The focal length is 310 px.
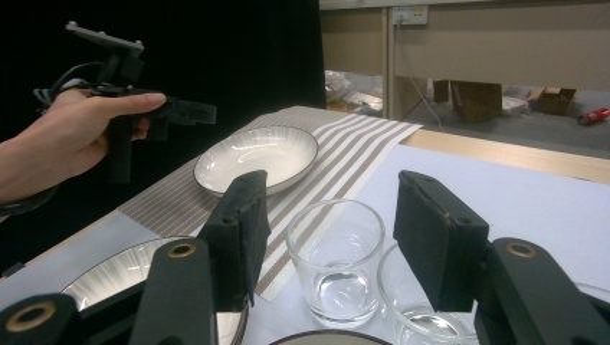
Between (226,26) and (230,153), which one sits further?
(226,26)

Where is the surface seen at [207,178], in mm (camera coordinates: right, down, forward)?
(-139, 8, 446)

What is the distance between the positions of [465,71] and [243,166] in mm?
1456

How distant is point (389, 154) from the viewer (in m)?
0.463

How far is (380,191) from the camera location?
0.394 metres

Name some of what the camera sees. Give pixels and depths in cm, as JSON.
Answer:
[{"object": "white dark-rimmed plate", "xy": [259, 157], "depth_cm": 51.3}]

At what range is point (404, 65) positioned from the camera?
1703 mm

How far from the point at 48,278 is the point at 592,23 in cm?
174.4

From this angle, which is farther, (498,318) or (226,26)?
(226,26)

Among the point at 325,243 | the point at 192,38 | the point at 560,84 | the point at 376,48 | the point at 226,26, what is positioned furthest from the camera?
the point at 376,48

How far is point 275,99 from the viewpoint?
1.577 meters

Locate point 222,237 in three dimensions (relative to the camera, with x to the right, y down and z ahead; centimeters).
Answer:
(-1.9, 1.5, 7.1)

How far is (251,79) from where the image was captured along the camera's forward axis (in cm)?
140.0

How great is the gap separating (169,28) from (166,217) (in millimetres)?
838

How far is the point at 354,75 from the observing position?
2591mm

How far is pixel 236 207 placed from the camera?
7.8cm

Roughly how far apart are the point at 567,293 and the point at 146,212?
1.534 ft

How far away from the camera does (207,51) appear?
116.4 centimetres
